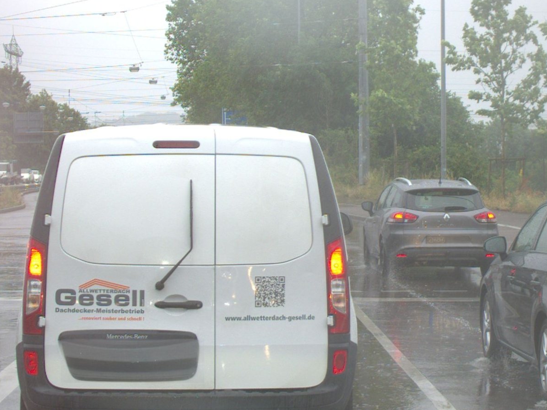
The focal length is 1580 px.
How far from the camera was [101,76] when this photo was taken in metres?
7.59

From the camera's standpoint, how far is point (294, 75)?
77635 millimetres

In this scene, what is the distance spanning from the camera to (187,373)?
25.0ft

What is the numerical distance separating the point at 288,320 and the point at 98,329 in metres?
0.92

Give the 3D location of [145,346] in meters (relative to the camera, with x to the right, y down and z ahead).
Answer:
(-0.62, 0.68, 7.63)

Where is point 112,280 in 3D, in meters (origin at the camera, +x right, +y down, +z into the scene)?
(-0.78, 0.36, 7.64)

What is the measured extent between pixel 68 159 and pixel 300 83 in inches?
2740

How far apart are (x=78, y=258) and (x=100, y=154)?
0.52 metres

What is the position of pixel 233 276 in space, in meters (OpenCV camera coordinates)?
(-0.20, 0.34, 7.63)

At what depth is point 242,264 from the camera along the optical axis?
25.0ft

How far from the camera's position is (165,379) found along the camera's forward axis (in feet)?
25.1

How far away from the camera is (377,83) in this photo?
219 feet

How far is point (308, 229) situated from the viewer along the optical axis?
7693 mm

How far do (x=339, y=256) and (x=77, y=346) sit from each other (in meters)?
1.34

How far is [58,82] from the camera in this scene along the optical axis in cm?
762

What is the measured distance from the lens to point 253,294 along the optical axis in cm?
765

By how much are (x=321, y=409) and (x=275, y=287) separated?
0.64m

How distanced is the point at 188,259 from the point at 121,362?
60 centimetres
